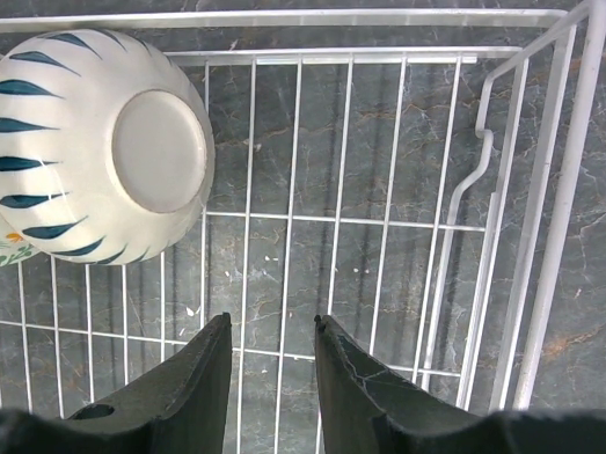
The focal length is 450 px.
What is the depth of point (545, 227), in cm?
27.2
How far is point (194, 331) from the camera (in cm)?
33.8
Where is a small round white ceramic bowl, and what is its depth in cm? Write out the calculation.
Pixel: (96, 138)
Edges: (95, 30), (95, 262)
Apparent size = 262 − 30 = 232 px
Physical size ≈ 9.9 cm
Depth = focal length × physical size / apparent size = 450 × 9.9 / 232 = 19.2 cm
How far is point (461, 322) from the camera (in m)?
0.296
